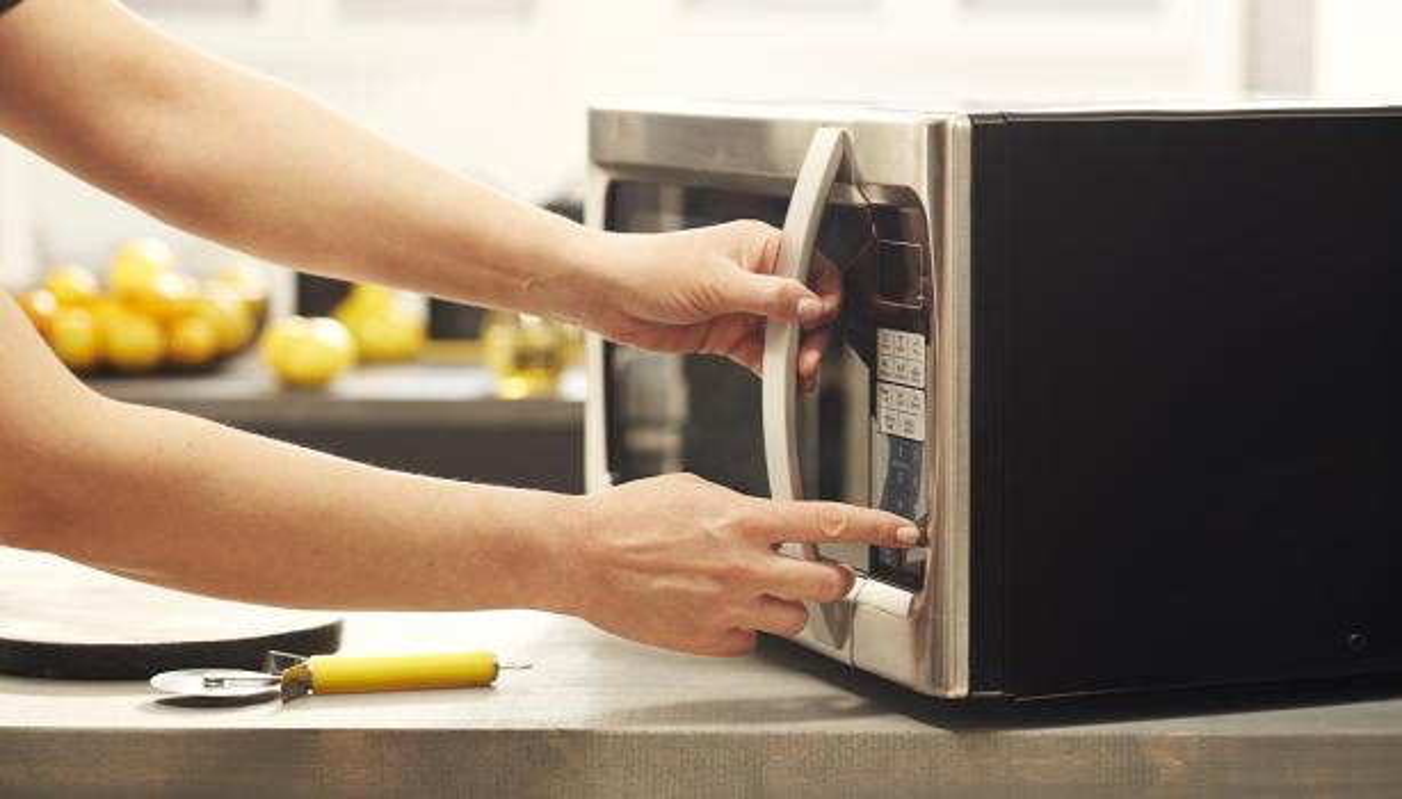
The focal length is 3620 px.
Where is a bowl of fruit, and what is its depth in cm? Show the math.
Position in the image: (147, 313)
Edges: (28, 313), (266, 311)
Size in pixels = √((266 − 28)² + (313 − 311)²) = 238 px
True size ≈ 25.4 cm
Distance = focal length × true size / size in pixels = 3620 × 25.4 / 238 = 386.3 cm
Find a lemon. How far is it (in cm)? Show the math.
Position in the image: (307, 350)
Edges: (261, 348), (352, 352)
Size in pixels = √((352 − 261)² + (352 − 348)²) = 91 px
True size ≈ 9.4 cm
Distance = focal length × true size / size in pixels = 3620 × 9.4 / 91 = 373.9 cm
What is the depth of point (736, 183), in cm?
204.2
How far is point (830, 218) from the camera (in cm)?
195.5
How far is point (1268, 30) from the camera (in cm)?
296.0
